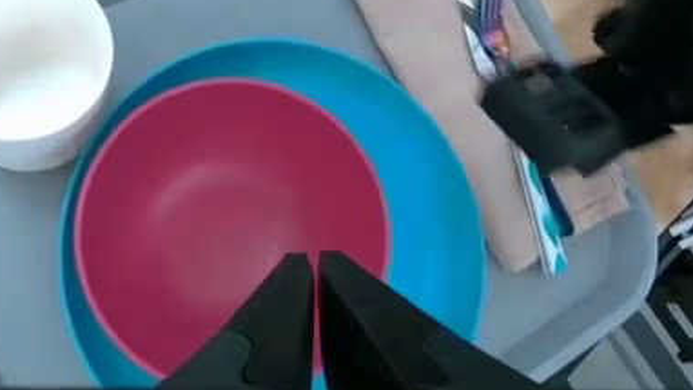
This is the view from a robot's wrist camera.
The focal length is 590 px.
measured depth of the red bowl at [225, 214]:
33 cm.
camera proximity the spot at [556, 151] vs the blue plate at [436, 236]:
The spot at [556, 151].
camera depth of the white mug at [9, 60]:
29 cm.
the spot at [138, 100] depth estimate:
33 cm.
the spot at [185, 262] distance from viewpoint:
32 cm.
line length the spot at [309, 93] to the white mug at [9, 60]:
18 cm.
